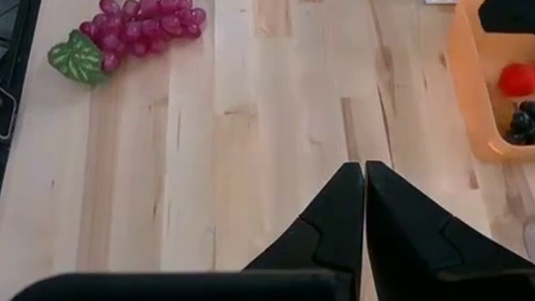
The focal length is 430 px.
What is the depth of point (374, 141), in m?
0.450
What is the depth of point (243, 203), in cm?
40.5
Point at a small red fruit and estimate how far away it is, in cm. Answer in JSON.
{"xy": [518, 78], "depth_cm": 47.6}
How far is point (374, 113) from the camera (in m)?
0.464
